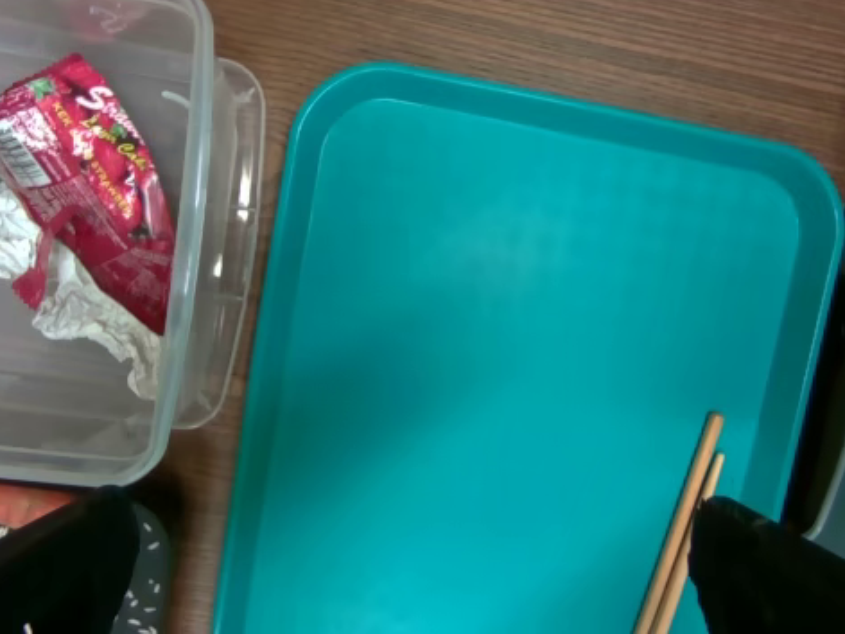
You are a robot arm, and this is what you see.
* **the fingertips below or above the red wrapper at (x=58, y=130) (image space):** below
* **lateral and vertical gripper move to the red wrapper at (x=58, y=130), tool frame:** 16.7 cm left, 3.0 cm up
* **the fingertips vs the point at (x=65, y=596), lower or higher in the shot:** higher
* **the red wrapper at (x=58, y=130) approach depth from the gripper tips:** 20.9 cm
